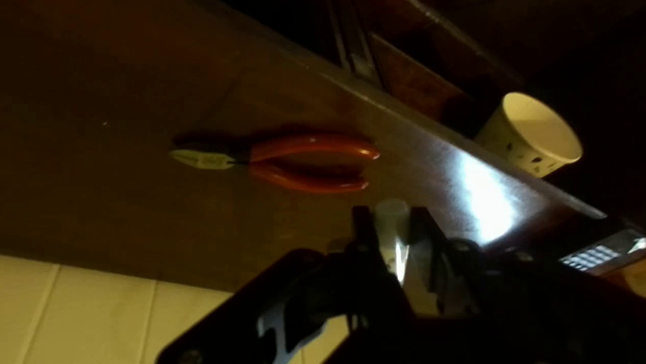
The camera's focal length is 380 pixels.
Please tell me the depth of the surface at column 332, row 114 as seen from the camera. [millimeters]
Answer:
218 mm from the camera.
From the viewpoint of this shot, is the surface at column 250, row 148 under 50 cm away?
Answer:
Yes.
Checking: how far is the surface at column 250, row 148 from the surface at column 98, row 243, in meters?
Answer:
Close to 0.169 m.
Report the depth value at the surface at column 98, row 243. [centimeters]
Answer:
The surface at column 98, row 243 sits about 30.1 cm away.
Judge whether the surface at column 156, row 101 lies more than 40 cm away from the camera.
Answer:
No.
